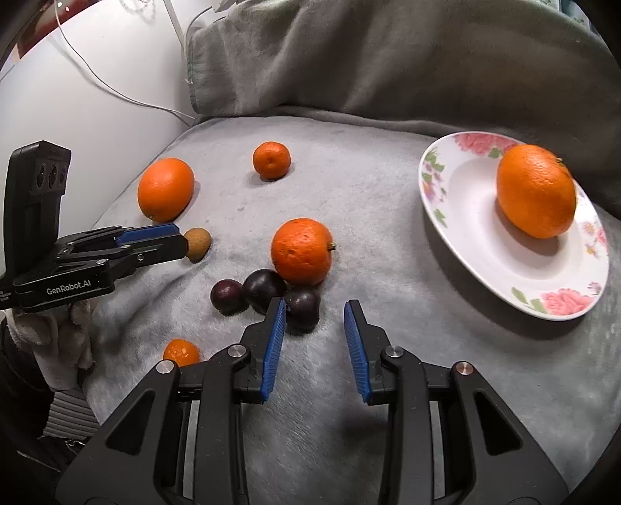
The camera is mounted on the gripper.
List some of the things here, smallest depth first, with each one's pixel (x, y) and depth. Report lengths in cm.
- orange fruit: [184, 352], 11.6 cm
- dark purple plum: [302, 304], 12.1 cm
- orange fruit: [301, 248], 12.6 cm
- dark purple plum: [261, 286], 13.4 cm
- dark purple plum: [226, 296], 13.6 cm
- orange fruit: [165, 188], 20.5 cm
- orange fruit: [271, 160], 20.8 cm

